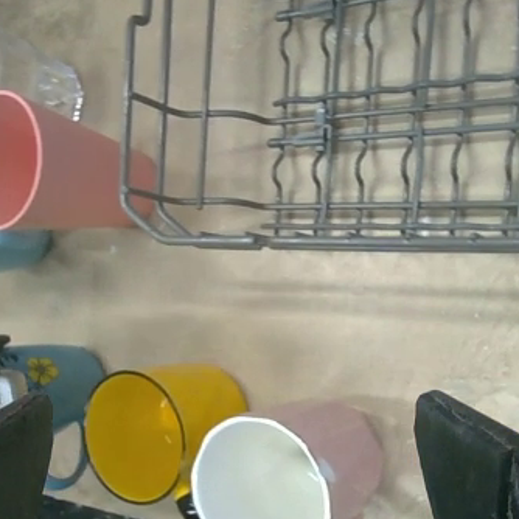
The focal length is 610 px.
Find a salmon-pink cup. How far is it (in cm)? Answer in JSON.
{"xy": [56, 170], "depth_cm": 37.7}
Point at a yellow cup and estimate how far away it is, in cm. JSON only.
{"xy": [149, 418], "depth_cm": 45.6}
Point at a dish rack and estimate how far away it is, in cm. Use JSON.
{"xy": [456, 106], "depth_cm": 35.5}
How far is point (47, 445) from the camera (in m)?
0.15
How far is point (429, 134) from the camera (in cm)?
36.4
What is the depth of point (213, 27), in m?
0.45
